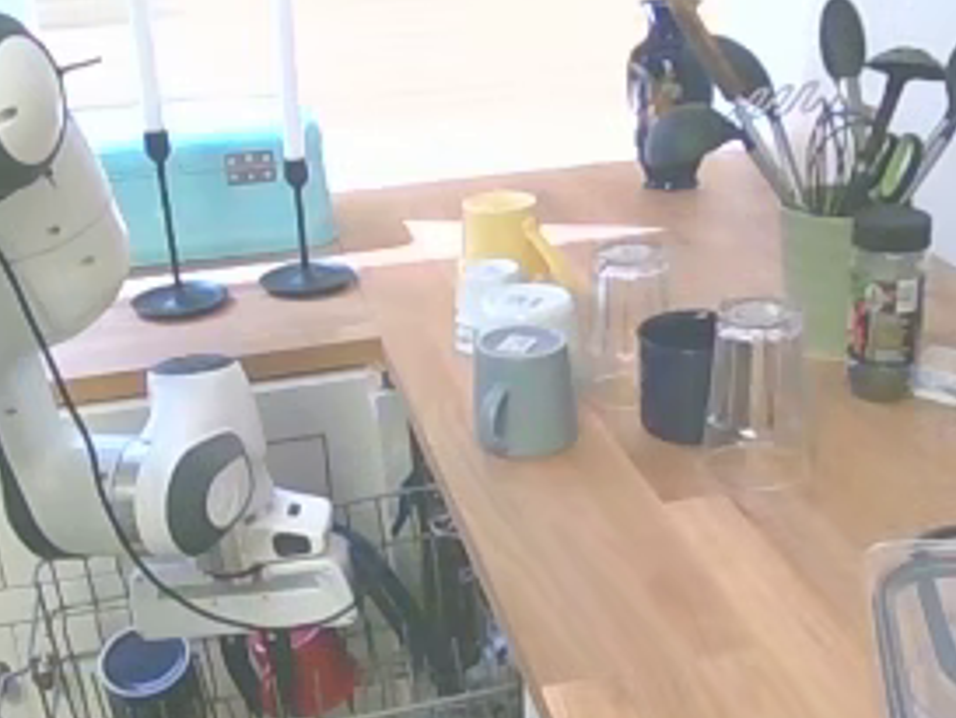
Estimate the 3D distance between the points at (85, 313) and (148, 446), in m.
0.163
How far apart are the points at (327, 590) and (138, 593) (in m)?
0.165
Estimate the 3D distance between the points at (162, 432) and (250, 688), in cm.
30.0
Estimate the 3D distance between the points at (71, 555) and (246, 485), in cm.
14.3
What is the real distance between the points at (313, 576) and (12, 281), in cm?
39.9
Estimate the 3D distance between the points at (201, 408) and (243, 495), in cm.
7.5
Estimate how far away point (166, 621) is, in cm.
119.5
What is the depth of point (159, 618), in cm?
119.4
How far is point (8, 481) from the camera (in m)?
1.026
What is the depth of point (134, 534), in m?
1.030
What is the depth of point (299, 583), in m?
1.173
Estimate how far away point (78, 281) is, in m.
0.881
